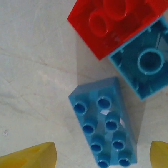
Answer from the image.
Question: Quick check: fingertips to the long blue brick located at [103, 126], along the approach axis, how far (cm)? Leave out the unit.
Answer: 1.3

